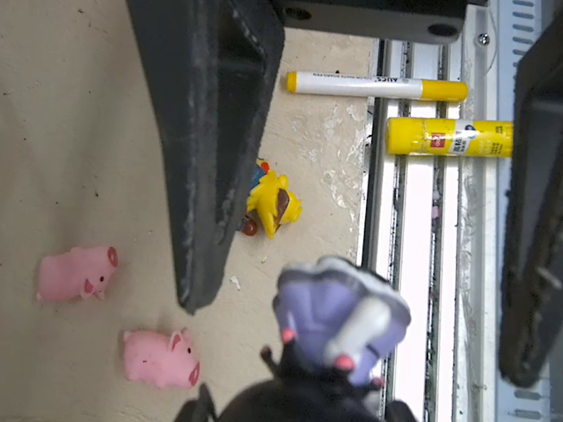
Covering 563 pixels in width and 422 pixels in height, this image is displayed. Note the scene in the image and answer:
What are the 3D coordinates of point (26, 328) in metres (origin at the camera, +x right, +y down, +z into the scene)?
(-0.161, 0.067, 0.323)

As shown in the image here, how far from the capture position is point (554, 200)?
0.258 feet

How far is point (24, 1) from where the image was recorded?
1.167ft

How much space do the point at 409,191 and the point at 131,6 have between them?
0.293 m

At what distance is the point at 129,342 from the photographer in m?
0.303

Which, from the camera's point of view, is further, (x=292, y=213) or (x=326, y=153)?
(x=326, y=153)

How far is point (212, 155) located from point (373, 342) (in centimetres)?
4.7

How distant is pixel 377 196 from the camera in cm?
35.0

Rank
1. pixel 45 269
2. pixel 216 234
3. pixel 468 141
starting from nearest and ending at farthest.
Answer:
pixel 216 234
pixel 45 269
pixel 468 141

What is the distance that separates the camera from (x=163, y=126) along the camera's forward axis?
9.2cm

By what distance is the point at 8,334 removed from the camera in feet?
1.055

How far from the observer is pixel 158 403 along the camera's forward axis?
1.049 feet

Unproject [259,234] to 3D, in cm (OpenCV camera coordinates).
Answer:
(-1.5, 1.3, 33.9)

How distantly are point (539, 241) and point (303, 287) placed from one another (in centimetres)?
4.3

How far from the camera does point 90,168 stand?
34.0 centimetres

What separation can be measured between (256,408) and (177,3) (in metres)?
0.067

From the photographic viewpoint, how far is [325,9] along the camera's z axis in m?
0.123

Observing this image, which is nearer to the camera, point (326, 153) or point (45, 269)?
point (45, 269)

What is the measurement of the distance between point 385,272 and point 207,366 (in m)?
0.133

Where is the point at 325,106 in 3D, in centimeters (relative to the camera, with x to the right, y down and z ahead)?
(3.3, -7.5, 35.6)

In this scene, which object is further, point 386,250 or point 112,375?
point 386,250

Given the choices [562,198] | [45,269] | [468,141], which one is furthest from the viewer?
[468,141]

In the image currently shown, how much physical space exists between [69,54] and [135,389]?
22.4 cm
